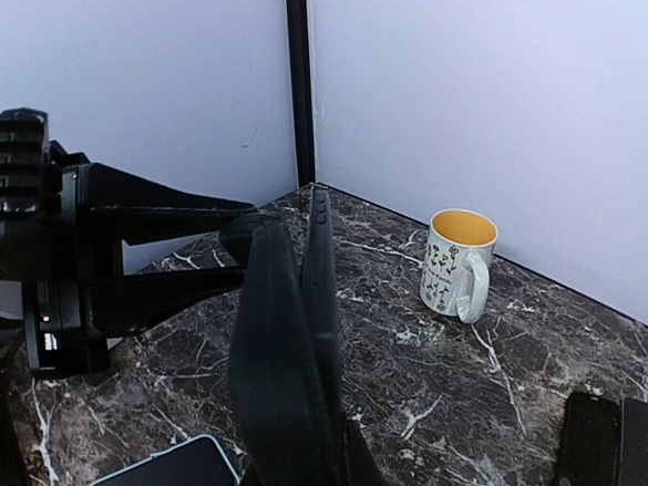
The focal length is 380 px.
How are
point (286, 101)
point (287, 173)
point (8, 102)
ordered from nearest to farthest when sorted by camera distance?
point (8, 102) → point (286, 101) → point (287, 173)

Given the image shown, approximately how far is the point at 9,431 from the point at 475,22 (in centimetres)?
84.0

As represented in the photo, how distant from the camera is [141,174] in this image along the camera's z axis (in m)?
0.578

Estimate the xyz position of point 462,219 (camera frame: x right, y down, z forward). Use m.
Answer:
(0.183, -0.031, 0.478)

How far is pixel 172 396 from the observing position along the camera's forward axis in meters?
0.384

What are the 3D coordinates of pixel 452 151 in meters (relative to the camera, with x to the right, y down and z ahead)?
(0.217, -0.154, 0.602)

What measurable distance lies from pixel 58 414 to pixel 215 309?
0.848 ft

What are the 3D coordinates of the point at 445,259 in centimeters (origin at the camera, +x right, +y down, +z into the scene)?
(14.4, 2.0, 43.5)

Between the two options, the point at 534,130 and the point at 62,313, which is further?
the point at 534,130

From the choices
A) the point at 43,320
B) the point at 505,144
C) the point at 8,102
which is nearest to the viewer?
the point at 43,320

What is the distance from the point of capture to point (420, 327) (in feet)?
1.543

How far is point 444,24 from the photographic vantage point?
1.656 ft

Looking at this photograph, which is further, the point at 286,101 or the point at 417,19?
the point at 286,101

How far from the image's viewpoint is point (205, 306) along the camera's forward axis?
510mm

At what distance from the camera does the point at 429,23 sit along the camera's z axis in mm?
522

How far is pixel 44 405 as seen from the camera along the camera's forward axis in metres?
0.351

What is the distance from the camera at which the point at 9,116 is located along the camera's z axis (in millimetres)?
58

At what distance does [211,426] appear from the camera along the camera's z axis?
35.5 centimetres

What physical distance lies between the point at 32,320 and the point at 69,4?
0.514 metres

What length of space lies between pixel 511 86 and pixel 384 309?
1.227 ft

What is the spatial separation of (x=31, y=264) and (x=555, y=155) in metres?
0.595

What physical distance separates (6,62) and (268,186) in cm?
57.1

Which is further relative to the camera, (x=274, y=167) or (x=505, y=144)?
(x=274, y=167)
